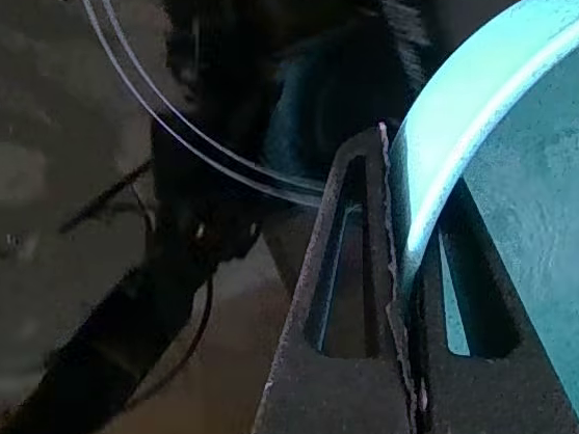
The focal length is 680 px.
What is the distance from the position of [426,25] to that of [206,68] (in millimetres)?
75

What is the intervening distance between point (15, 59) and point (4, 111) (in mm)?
17

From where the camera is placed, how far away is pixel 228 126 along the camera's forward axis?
0.223 metres

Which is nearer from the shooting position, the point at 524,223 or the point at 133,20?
the point at 524,223

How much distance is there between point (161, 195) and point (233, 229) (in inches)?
1.04

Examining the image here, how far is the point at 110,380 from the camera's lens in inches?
9.35

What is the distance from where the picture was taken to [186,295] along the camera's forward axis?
234 mm

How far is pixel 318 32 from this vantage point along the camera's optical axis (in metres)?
0.219

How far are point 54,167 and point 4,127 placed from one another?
0.77 inches

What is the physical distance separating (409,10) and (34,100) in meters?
0.124

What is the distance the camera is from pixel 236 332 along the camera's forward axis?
9.31 inches

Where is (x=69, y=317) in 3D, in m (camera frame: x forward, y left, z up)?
(0.232, 0.073, -0.033)

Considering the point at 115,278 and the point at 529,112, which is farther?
the point at 115,278

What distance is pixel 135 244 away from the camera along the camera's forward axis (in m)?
0.229

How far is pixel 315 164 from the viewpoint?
0.230m

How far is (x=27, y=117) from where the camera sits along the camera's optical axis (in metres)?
0.217

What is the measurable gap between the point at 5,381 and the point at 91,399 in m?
0.029

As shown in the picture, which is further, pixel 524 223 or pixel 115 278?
pixel 115 278

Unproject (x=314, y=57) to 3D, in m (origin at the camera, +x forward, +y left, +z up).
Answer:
(0.221, -0.009, 0.053)

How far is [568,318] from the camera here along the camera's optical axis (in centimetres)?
15.9

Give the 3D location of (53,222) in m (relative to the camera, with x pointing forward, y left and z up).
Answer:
(0.225, 0.076, -0.002)
